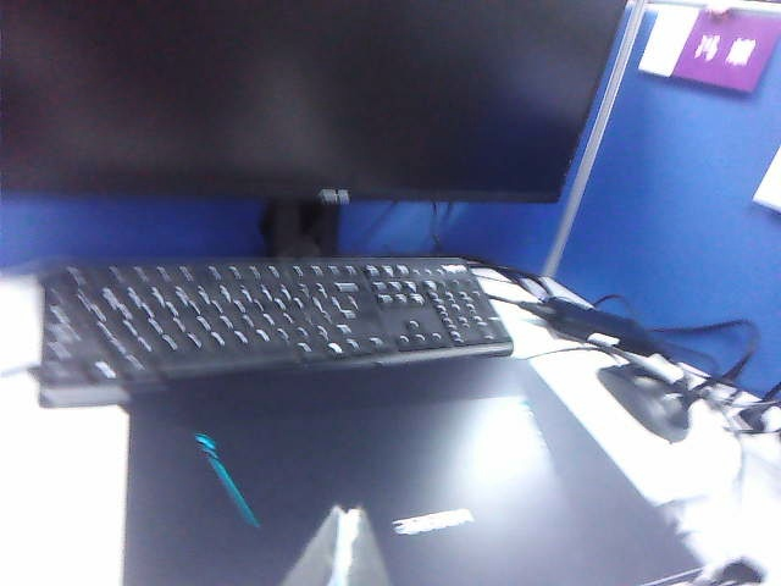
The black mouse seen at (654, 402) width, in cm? 4.5 centimeters
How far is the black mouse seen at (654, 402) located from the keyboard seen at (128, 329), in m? 0.475 meters
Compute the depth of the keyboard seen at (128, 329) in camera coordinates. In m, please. 0.461 meters
